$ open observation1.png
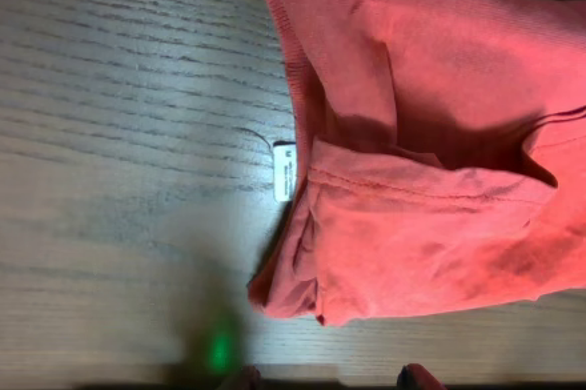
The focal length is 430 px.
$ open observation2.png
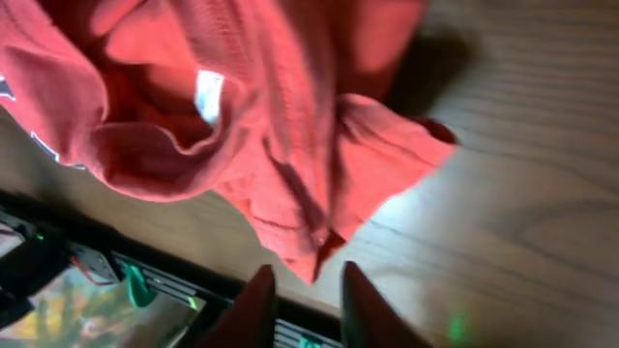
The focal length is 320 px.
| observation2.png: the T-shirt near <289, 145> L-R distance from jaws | 0.7 cm to the left |
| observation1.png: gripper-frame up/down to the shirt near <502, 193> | 0.9 cm up |
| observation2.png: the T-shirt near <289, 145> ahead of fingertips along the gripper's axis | 5.0 cm |
